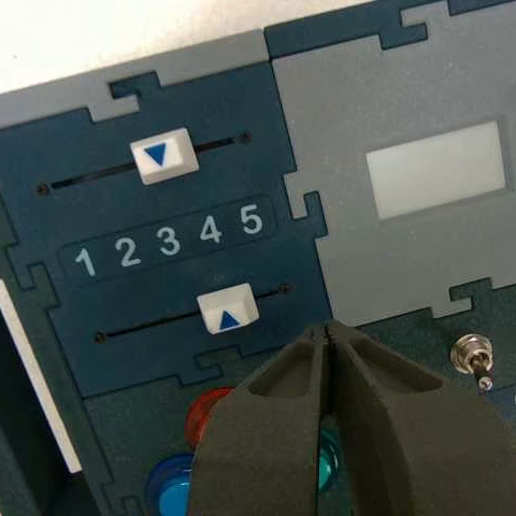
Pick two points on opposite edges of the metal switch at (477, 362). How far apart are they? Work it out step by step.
Real size ≈ 1.5 cm
Edges: (452, 362), (492, 362)
Size in pixels = 492 − 452 = 40 px
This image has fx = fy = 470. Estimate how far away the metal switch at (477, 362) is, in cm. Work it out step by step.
Depth = focal length × real size / size in pixels = 470 × 1.5 / 40 = 17.6 cm
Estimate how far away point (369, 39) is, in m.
0.155
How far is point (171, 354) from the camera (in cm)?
17.4
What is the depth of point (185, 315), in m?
0.170
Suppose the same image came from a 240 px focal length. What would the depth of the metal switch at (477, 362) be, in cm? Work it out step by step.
Depth = focal length × real size / size in pixels = 240 × 1.5 / 40 = 9.0 cm
